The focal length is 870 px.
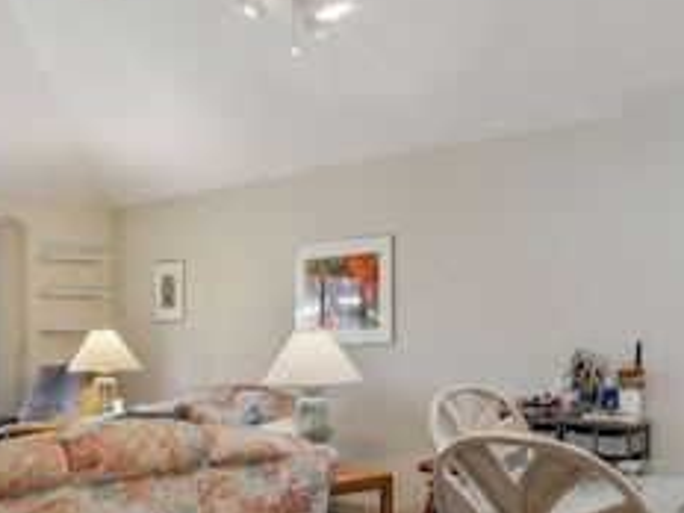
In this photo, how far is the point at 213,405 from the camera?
5.74 metres

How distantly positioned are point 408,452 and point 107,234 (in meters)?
3.86

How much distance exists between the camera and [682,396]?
427 cm

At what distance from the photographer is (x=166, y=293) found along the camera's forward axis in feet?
23.8

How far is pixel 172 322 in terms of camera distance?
23.6 feet

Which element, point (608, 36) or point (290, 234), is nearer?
point (608, 36)

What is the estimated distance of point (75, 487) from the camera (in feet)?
8.86

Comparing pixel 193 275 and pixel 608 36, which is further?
pixel 193 275

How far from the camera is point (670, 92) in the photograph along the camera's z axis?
4370mm

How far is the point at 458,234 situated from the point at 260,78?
1484 millimetres

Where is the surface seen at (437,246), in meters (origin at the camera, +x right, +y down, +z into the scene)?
(0.57, -0.04, 5.36)

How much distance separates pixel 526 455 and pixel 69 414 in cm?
528

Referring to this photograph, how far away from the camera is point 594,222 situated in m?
4.68

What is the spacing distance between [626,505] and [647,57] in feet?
9.94

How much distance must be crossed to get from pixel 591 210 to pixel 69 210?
4730 millimetres

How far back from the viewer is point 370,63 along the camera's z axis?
4.85 m

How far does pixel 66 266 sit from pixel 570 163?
4613 millimetres

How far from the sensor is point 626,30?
4103 millimetres

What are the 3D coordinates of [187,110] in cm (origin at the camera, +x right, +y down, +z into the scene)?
(-104, -94, 584)

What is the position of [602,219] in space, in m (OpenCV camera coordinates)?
(1.34, -0.17, 4.65)
